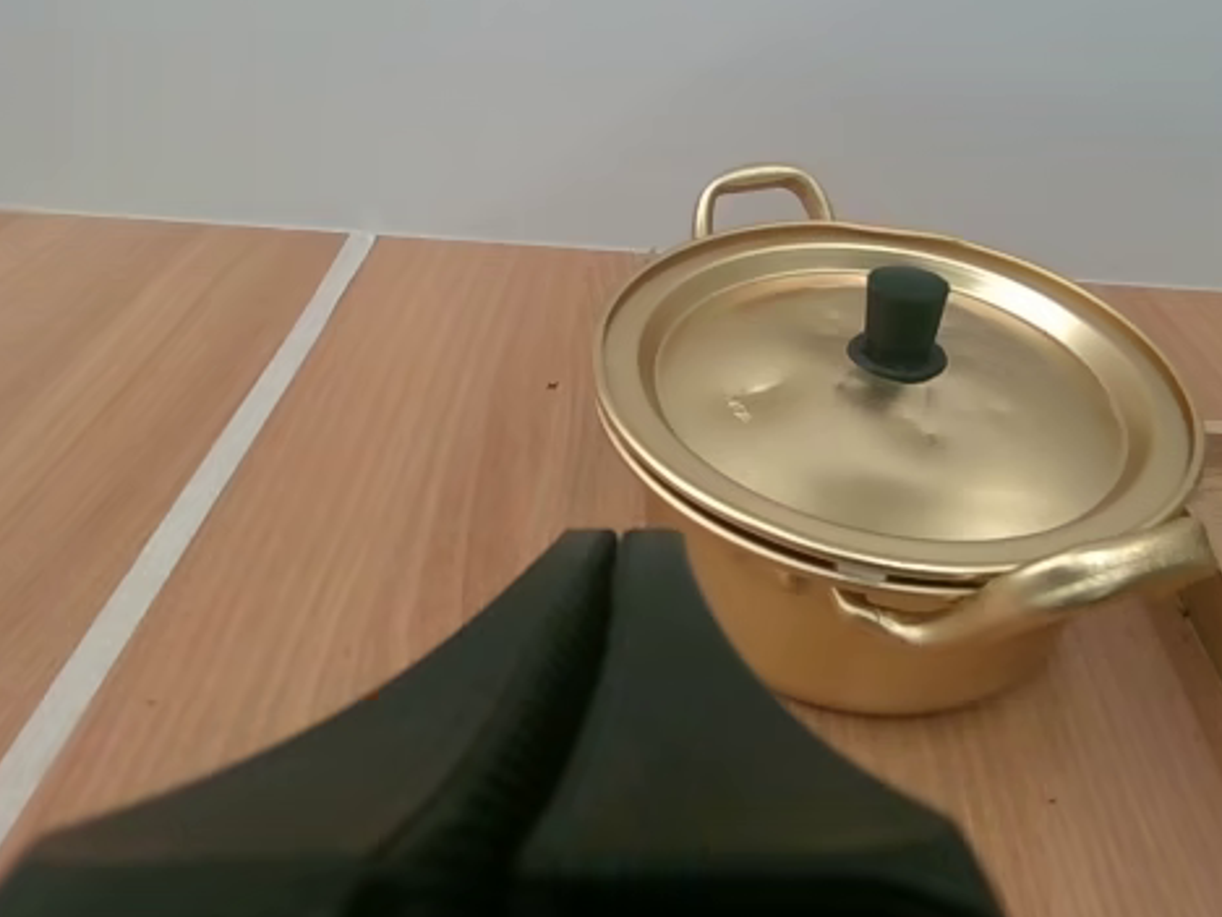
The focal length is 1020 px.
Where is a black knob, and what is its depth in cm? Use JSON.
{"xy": [899, 325], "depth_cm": 27.3}
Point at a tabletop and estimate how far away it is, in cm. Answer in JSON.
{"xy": [168, 529], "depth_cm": 31.5}
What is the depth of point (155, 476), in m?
0.334
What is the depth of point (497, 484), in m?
0.344
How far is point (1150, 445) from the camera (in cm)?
26.8
